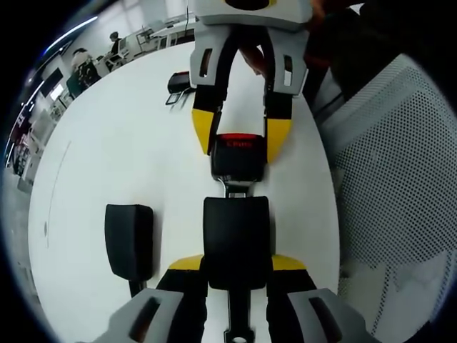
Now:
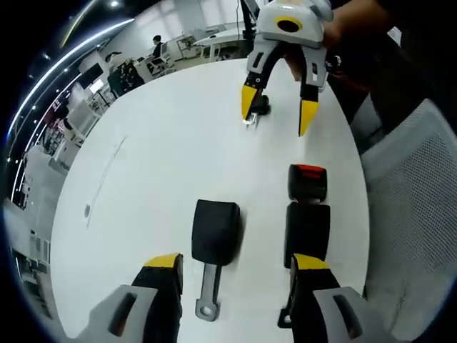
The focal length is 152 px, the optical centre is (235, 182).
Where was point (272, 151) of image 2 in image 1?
hidden
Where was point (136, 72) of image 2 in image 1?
[96, 71]
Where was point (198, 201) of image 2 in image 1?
[107, 206]
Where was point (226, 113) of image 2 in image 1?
[153, 98]
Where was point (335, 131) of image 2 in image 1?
hidden
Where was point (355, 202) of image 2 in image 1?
[316, 185]
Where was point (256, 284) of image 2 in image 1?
hidden
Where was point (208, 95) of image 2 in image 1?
[143, 83]
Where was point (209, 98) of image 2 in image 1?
[142, 85]
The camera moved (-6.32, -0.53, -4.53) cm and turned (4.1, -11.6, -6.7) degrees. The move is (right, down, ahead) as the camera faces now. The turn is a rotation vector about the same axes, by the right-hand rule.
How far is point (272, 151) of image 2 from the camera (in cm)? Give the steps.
Same point in image 1: hidden, so can't triangulate
Estimated depth ≈ 23.0 cm
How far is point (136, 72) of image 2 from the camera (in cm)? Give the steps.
Same point in image 1: (96, 71)
Lens distortion: too large to triangulate
Estimated depth ≈ 164.8 cm
